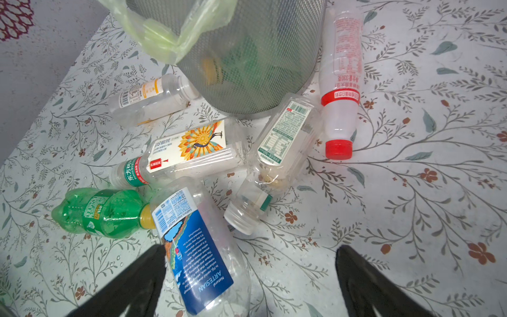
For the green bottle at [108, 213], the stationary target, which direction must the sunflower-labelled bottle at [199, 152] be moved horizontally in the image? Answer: left
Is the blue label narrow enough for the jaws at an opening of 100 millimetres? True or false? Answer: true
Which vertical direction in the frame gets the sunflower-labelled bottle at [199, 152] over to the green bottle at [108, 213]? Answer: down
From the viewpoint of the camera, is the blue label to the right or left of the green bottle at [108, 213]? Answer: right
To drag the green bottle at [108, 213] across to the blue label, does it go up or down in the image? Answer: down
